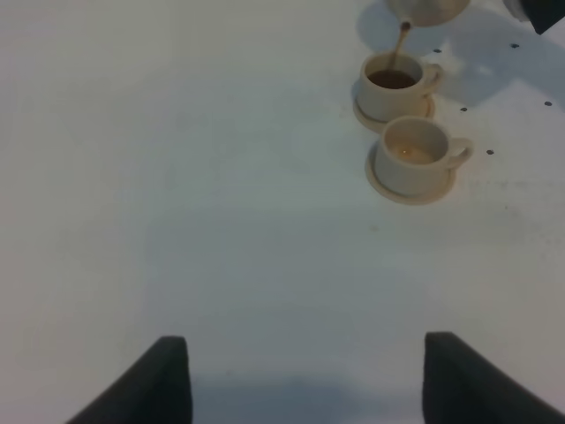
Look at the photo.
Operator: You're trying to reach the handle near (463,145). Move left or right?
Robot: Confirmed: right.
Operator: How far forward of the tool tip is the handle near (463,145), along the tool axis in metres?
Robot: Around 0.291 m to go.
